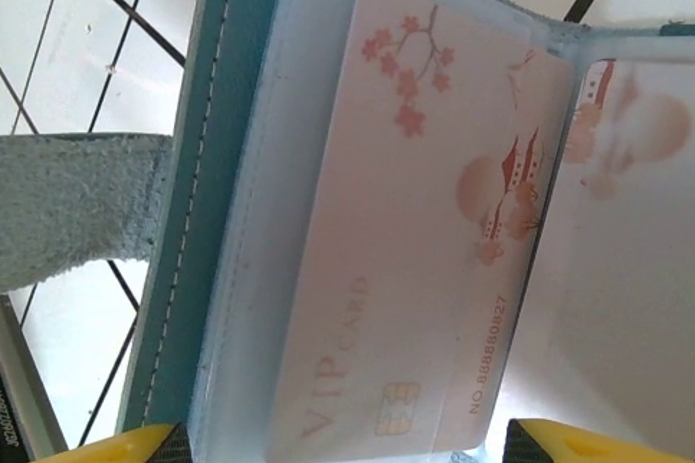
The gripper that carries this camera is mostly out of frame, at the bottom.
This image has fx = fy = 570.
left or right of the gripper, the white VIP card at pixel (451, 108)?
Right, no doubt.
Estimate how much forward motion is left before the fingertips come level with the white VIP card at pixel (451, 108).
Still 3.3 centimeters.
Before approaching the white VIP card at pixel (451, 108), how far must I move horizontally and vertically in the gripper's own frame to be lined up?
Shift 1.9 centimeters to the right and 4.9 centimeters up.
